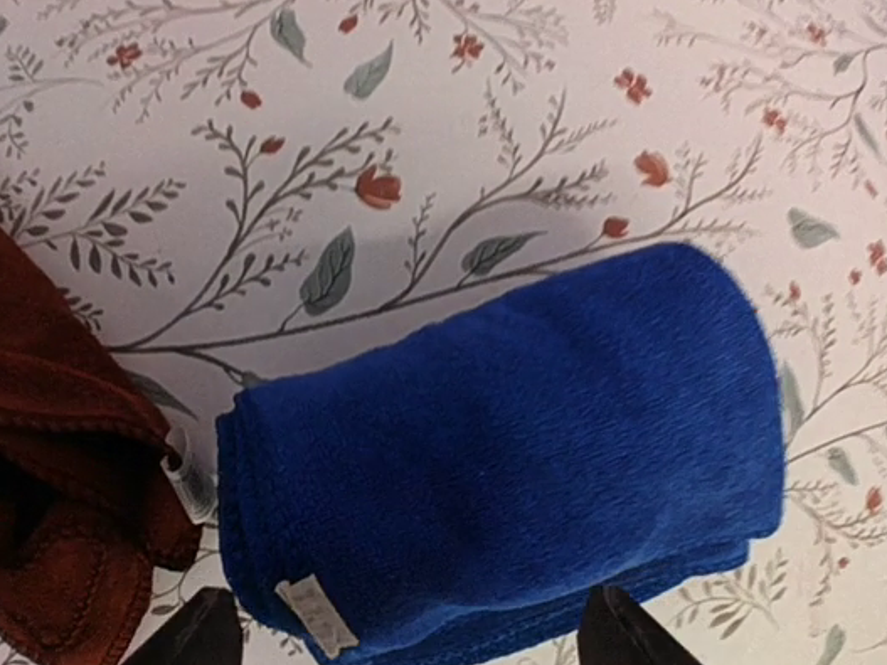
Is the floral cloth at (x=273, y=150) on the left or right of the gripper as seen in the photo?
left
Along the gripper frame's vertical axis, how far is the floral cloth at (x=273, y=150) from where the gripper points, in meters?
up: 0.061 meters
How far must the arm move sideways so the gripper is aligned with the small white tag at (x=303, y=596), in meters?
left: 0.022 meters
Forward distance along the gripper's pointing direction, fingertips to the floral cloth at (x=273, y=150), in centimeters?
14.1 centimeters
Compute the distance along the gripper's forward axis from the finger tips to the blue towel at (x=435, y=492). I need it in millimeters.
28 millimeters
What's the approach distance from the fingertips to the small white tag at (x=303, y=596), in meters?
0.012 meters
